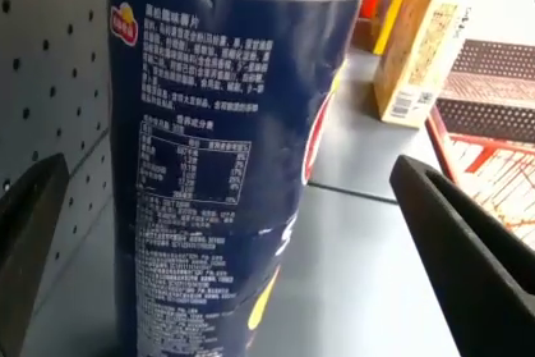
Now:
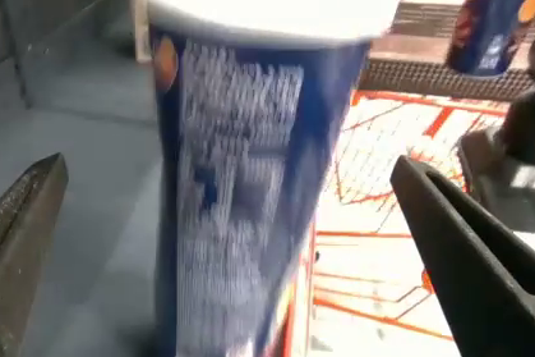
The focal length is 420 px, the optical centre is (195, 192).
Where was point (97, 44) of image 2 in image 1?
hidden
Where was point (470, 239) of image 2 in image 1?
on the gripper
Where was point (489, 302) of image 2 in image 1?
on the gripper
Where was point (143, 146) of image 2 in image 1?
hidden
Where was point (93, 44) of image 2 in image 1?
hidden
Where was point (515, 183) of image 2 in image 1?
out of view
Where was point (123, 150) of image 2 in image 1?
hidden
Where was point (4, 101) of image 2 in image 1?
hidden
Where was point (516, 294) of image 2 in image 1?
on the gripper
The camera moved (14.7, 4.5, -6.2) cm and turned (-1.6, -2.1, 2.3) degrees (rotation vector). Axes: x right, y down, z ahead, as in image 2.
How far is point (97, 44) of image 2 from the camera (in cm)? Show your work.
Same point in image 1: hidden, so can't triangulate
Estimated depth ≈ 59.9 cm
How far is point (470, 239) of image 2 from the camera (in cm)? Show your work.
Same point in image 1: it moves with the camera, so can't triangulate
Estimated depth ≈ 9.0 cm
